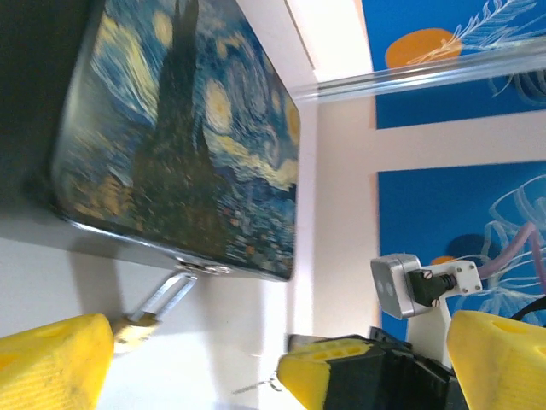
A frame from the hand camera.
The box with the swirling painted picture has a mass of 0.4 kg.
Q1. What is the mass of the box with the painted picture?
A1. 0.4 kg

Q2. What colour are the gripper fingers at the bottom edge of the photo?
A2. The gripper fingers are yellow.

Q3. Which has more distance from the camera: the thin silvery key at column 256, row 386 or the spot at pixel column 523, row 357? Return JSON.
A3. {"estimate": "thin silvery key at column 256, row 386"}

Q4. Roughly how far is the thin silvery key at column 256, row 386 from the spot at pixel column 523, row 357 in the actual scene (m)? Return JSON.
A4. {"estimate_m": 0.416}

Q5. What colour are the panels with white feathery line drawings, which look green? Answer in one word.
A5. Blue

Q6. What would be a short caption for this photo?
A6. Robot grippers near a painted box

